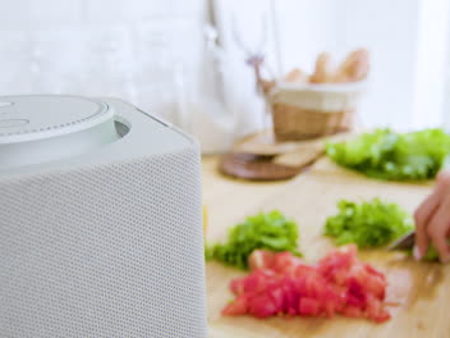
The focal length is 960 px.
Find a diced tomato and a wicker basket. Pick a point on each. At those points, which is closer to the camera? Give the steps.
Diced tomato: at (310, 287), depth ≈ 111.0 cm
Wicker basket: at (312, 109), depth ≈ 169.9 cm
Comparison: 111.0 < 169.9
Closer: diced tomato
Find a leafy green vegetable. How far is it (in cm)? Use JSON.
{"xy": [402, 154], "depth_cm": 156.4}
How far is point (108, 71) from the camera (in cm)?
154.4
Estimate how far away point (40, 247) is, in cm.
71.4
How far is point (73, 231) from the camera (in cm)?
72.3
